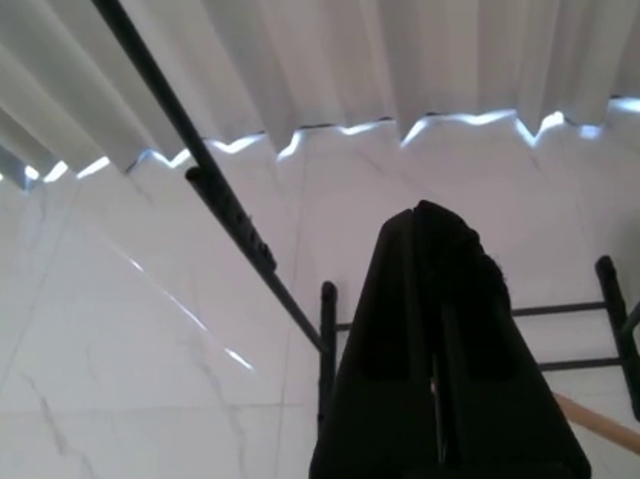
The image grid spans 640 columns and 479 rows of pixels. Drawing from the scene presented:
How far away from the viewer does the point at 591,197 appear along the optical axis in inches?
51.89

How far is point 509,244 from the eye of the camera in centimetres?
130.6

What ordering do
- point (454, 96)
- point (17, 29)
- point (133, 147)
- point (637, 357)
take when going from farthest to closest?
1. point (133, 147)
2. point (454, 96)
3. point (17, 29)
4. point (637, 357)

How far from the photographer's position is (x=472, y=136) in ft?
4.909

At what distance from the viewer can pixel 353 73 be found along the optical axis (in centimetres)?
139.8

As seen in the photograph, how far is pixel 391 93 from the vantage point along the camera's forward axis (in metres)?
1.347

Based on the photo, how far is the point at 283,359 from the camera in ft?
4.201

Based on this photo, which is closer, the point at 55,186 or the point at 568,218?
the point at 568,218

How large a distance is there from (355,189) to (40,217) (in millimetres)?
1024

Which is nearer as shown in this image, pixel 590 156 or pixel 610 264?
pixel 610 264

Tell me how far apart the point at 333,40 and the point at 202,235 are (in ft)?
2.223

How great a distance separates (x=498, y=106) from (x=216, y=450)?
4.009 feet

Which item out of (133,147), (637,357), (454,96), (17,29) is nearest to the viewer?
(637,357)

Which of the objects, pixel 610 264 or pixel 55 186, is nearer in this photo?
pixel 610 264

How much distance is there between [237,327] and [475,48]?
971mm

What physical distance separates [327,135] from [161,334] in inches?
30.84

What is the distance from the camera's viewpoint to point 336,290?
53.05 inches

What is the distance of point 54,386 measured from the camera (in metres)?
1.380

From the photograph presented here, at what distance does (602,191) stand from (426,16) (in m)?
0.687

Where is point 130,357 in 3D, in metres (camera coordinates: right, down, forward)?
(-0.494, 0.314, 1.379)

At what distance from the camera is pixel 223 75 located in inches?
54.90

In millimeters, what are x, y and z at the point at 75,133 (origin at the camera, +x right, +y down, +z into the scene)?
(-749, -330, 1628)

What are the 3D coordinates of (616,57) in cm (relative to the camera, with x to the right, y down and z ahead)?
(74.3, -45.9, 116.1)
